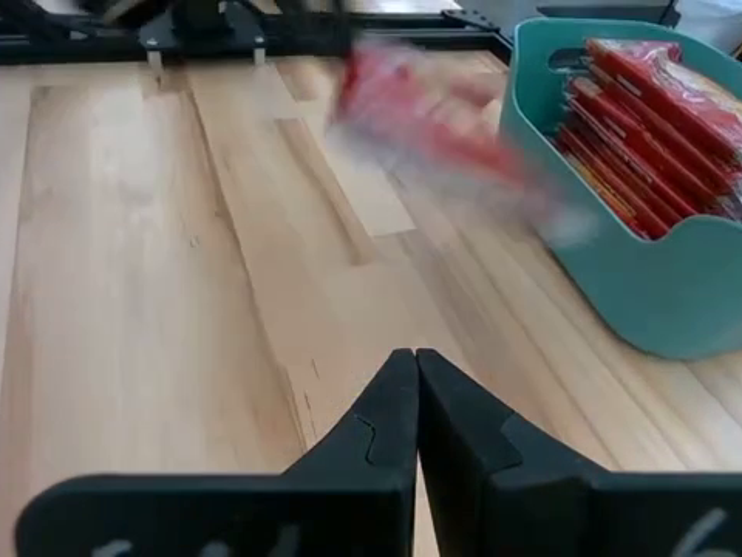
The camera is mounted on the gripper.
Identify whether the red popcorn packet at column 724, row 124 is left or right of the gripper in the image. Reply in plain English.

Relative to my fingers, the red popcorn packet at column 724, row 124 is on my right.

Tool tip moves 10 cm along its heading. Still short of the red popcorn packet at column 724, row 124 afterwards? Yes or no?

Yes.

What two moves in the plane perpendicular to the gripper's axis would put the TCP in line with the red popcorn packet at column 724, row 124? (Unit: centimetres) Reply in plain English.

The sideways and vertical offset from the gripper's axis to the red popcorn packet at column 724, row 124 is 21.8 cm to the right and 3.8 cm up.

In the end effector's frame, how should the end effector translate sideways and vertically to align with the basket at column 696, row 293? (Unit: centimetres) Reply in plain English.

In the tool frame, pointing the fingers straight at the basket at column 696, row 293 calls for a shift of 17.1 cm to the right and 4.9 cm down.

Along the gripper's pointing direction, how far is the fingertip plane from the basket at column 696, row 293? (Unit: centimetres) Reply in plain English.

Projected onto the approach axis, the distance from the fingertips to the basket at column 696, row 293 comes to 16.3 cm.

